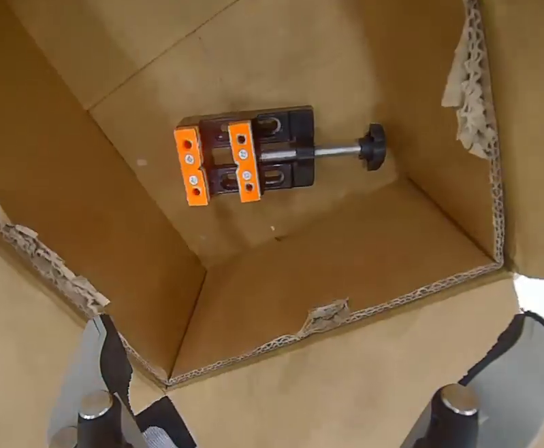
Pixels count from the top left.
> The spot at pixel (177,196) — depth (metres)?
I'd estimate 0.324 metres.
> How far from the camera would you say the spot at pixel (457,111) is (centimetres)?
Around 15.2 centimetres.
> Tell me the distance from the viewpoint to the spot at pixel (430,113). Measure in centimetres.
19.4 centimetres or so.
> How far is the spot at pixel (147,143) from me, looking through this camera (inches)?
It's about 12.0 inches away.
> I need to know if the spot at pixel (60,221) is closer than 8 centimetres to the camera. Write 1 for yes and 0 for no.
0
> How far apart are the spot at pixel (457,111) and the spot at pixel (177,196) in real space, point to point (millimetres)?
About 245 millimetres apart.
